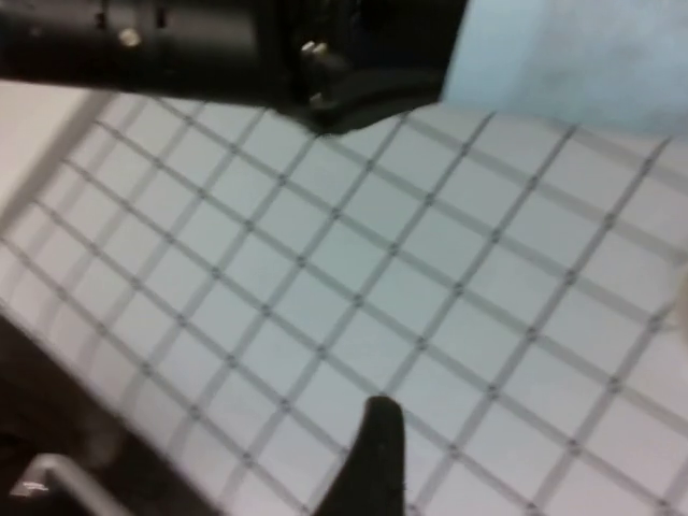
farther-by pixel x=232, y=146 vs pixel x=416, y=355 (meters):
0.080
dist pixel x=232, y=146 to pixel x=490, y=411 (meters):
0.241
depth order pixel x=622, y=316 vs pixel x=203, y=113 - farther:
pixel x=203, y=113
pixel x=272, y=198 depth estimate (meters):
0.424
